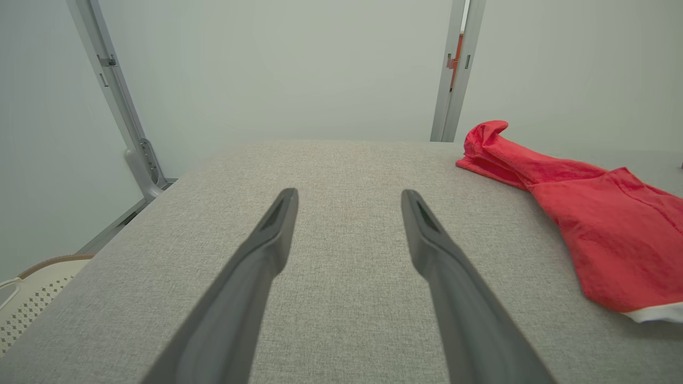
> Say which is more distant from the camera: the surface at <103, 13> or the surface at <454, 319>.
The surface at <103, 13>.
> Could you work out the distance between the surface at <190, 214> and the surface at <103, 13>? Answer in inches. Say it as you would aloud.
Thirty-two inches.
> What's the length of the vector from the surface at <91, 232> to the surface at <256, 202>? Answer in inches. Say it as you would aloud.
Twenty-eight inches.
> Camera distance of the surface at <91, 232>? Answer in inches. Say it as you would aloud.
Twenty-seven inches.
